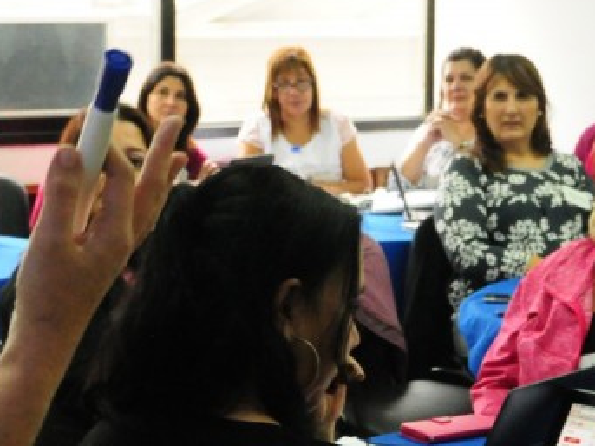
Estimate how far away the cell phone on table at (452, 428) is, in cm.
275.8
